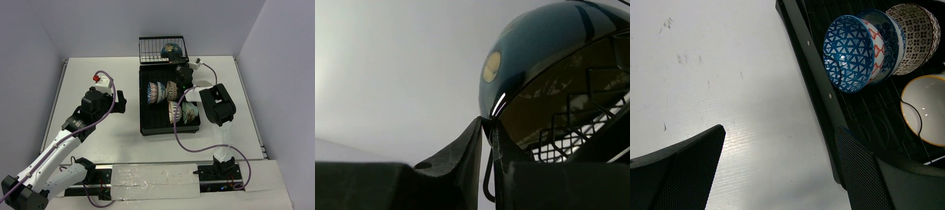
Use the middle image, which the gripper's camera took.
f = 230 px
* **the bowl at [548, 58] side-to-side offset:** right 0.031 meters
